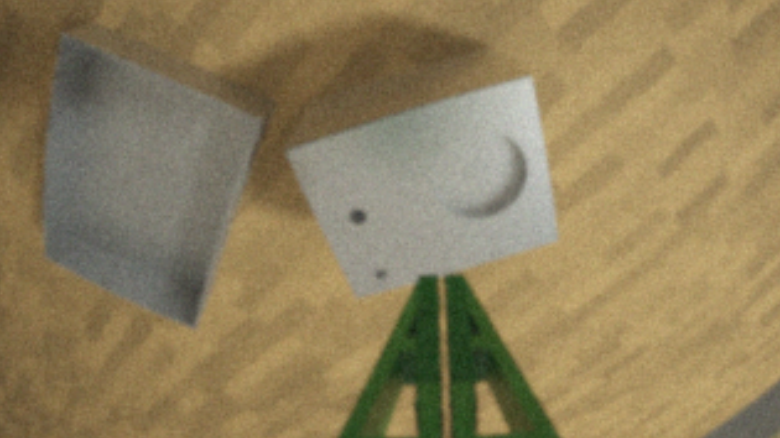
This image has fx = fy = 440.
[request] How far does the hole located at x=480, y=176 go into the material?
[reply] 0.2 in
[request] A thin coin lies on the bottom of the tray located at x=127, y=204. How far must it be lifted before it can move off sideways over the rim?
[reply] 1.0 in
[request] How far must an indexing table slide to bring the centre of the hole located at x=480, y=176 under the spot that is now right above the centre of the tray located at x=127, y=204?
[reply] 6.0 in
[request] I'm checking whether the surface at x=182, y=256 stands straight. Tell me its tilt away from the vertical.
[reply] 90 deg
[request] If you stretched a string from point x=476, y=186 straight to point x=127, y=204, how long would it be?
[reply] 7.1 in
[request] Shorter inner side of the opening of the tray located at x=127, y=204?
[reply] 3.8 in
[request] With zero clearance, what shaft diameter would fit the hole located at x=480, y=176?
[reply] 1.3 in
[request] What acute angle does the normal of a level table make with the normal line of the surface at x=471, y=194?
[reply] 0 deg
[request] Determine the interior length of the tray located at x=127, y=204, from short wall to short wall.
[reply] 4.9 in
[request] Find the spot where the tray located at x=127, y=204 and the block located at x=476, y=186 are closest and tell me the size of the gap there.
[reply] 0.6 in
